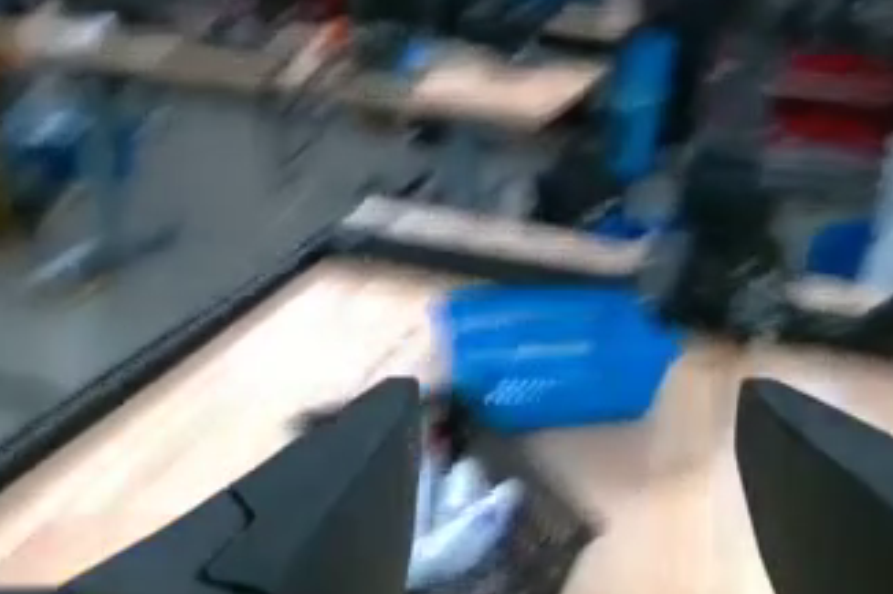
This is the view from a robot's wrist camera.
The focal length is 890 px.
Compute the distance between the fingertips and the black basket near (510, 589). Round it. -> ~33 cm
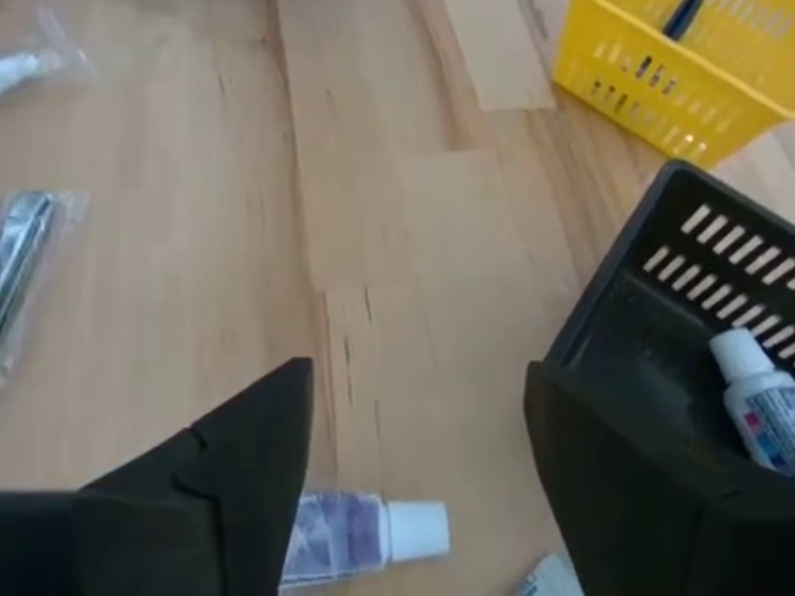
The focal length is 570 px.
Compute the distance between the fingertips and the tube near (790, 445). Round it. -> ~16 cm
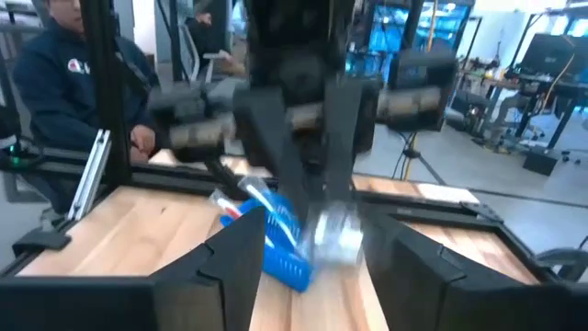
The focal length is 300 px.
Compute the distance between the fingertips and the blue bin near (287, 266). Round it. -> ~28 cm
